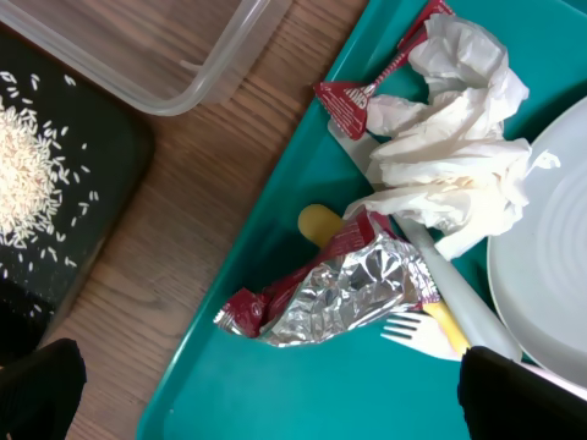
Input: Tell me how much farther the gripper must advance to line up with the red wrapper at (251, 311). Answer in mm. Roughly is fine.
Output: 109
Input: Based on this wrist cam shot, is the red wrapper at (251, 311) left of where the TCP is now? Write 1 for yes and 0 for no.
Output: 1
